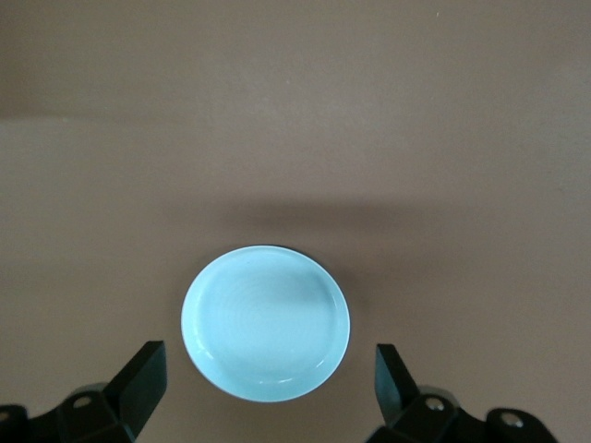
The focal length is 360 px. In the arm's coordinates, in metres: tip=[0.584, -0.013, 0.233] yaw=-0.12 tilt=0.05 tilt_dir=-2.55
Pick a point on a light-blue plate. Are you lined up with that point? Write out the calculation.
Light-blue plate: pixel (265, 314)
Where the gripper would land: (293, 246)
Gap right in the picture ~ -0.032 m
Gap up in the picture ~ -0.076 m
Picture right, in the arm's axes = (cos(yaw), sin(yaw)) = (cos(-0.12), sin(-0.12)) = (0.993, -0.120)
Picture up, in the arm's axes = (-sin(yaw), cos(yaw)) = (0.120, 0.993)
Move = gap right * picture right + gap up * picture up = -0.032 * (0.993, -0.120) + (-0.076) * (0.120, 0.993) = (-0.041, -0.072) m
Goal = tip + move = (0.584, -0.013) + (-0.041, -0.072) = (0.543, -0.085) m
Distance to move = sqrt((-0.041)**2 + (-0.072)**2) = 0.083 m
Lined up (within 0.02 m)? 0.083 >= 0.02, so no
